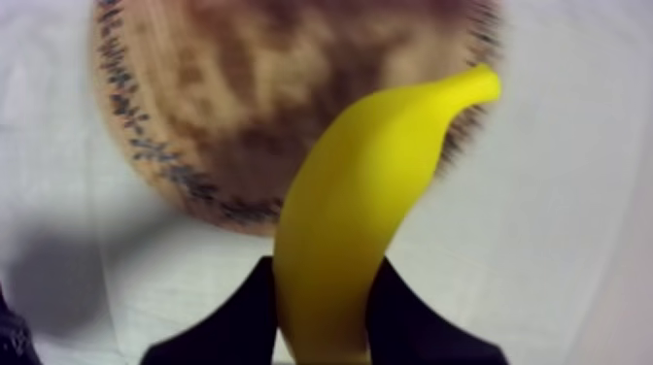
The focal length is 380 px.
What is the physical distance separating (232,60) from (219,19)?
0.031 metres

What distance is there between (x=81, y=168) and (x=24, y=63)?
3.99 inches

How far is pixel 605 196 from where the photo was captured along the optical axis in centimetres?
31.8

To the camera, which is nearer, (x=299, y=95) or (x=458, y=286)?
(x=299, y=95)

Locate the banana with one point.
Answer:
(360,214)

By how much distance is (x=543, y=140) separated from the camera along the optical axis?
289mm

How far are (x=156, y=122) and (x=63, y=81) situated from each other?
90mm

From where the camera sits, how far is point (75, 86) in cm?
22.6

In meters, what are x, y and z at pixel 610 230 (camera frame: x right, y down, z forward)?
(0.300, 0.052, 0.333)

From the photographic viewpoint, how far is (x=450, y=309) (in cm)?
32.9

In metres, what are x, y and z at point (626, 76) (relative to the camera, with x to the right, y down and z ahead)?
(0.284, -0.106, 0.280)

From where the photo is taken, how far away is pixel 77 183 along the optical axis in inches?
9.74

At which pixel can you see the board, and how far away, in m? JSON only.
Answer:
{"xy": [244, 96], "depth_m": 0.249}

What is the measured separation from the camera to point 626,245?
0.339m

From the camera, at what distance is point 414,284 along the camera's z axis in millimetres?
314

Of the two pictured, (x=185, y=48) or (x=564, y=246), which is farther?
(x=564, y=246)

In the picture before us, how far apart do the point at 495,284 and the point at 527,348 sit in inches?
4.78

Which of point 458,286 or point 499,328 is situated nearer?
point 458,286

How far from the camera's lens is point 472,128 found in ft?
0.879
